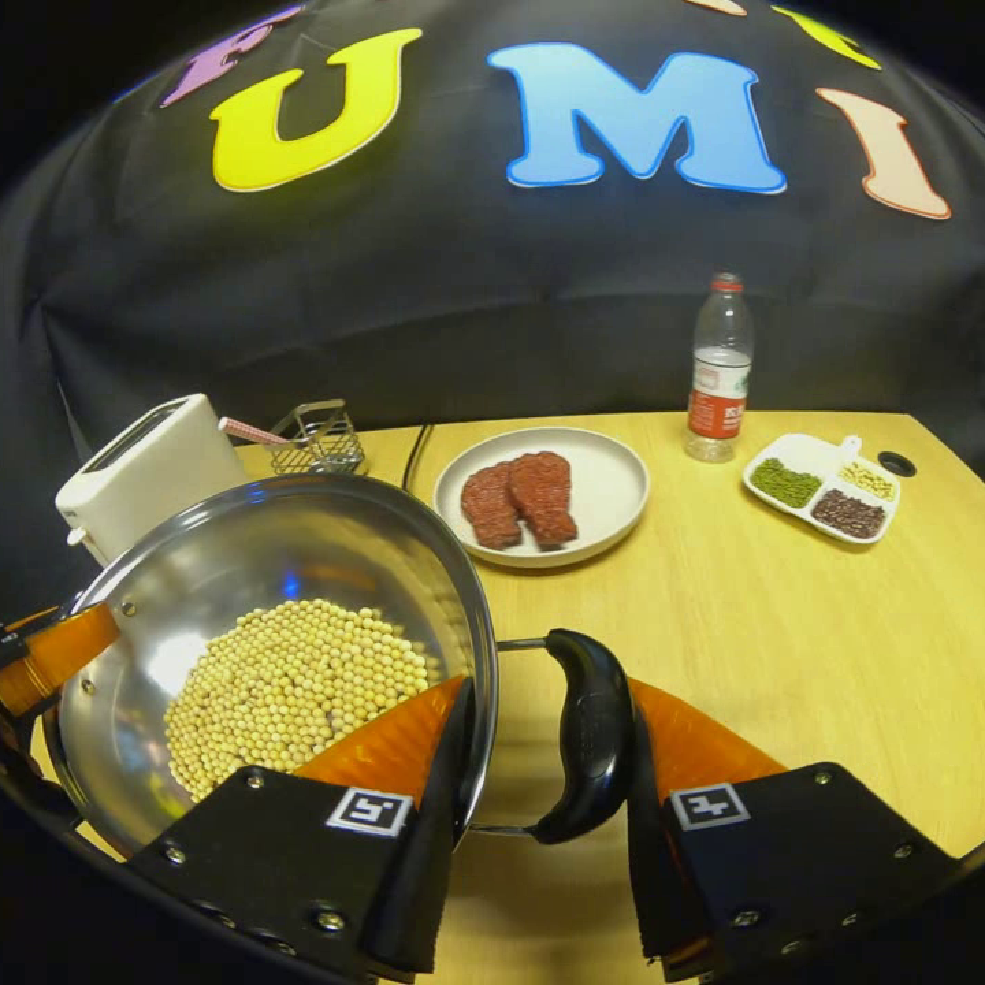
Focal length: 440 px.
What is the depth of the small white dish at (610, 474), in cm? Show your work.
Real span ≈ 20.0 cm
Edges: (432, 497), (646, 497)
Apparent span = 646 − 432 = 214 px
Depth = focal length × real span / apparent span = 440 × 20.0 / 214 = 41.1 cm
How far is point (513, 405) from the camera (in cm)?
56.0
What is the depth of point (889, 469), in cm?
39.8
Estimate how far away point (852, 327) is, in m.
0.429
